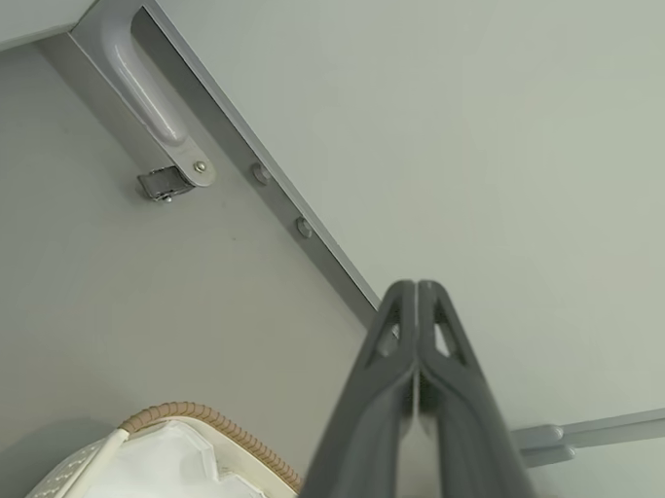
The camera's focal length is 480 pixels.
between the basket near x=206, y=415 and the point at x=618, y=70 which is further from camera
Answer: The point at x=618, y=70.
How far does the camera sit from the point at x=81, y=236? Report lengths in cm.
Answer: 55 cm.
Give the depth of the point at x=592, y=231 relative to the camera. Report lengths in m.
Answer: 0.60 m.
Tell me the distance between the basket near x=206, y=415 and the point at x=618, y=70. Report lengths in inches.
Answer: 21 in.
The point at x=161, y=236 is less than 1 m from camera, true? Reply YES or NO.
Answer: YES.
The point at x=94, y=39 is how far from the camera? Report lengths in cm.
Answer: 53 cm.
